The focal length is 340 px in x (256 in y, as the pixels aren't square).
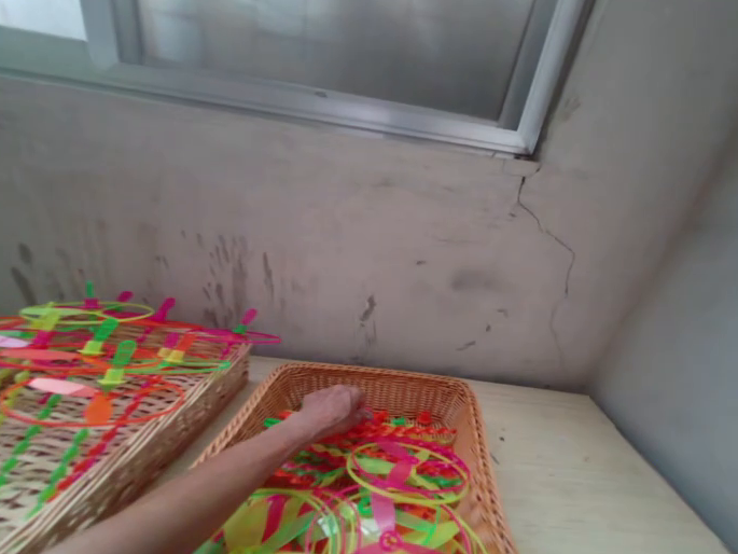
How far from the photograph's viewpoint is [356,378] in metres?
0.509

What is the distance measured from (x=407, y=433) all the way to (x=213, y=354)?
351 mm

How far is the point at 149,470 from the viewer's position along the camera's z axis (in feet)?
1.183

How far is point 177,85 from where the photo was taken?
0.555 m

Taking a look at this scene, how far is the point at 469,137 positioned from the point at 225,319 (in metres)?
0.601

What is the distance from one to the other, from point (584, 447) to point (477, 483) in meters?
0.288

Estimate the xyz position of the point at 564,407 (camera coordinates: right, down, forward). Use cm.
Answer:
(38.6, 34.4, 58.7)

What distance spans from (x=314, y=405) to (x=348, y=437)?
80mm

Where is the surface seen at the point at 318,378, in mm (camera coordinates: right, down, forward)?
(-78, 212, 513)

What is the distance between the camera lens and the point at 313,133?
53.3cm

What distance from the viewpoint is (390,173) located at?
550 millimetres

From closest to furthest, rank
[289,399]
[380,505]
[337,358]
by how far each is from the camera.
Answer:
[380,505]
[289,399]
[337,358]

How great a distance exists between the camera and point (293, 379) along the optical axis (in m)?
0.505

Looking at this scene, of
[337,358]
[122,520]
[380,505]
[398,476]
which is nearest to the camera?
[122,520]

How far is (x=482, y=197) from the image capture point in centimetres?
55.7

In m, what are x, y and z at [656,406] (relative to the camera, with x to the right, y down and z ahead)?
(0.497, 0.295, 0.493)

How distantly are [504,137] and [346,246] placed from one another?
13.73 inches

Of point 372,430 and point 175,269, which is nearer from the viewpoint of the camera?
point 372,430

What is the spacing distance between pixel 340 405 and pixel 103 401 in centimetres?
22.5

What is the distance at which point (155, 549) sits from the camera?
0.548ft

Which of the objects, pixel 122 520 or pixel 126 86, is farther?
pixel 126 86

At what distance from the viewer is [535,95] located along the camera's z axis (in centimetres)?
55.6

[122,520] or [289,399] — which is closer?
[122,520]
